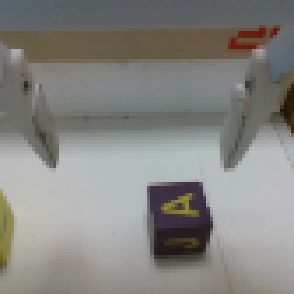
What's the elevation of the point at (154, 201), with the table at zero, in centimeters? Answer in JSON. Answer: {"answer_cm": 3.4}
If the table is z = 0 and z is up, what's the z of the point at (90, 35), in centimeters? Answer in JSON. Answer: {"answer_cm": 8.7}
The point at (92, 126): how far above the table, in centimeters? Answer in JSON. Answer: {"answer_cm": 0.0}
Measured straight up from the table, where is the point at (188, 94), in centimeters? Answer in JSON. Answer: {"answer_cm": 2.2}
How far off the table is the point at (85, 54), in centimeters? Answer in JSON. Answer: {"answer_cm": 7.2}
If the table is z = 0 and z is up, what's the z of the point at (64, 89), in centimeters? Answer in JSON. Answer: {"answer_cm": 3.2}
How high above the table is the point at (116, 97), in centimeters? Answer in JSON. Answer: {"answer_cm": 2.2}
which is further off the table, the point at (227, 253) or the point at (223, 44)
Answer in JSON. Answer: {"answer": "point at (223, 44)"}
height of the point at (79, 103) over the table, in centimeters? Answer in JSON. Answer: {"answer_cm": 1.5}
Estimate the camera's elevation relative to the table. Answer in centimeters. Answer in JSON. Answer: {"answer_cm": 22.6}
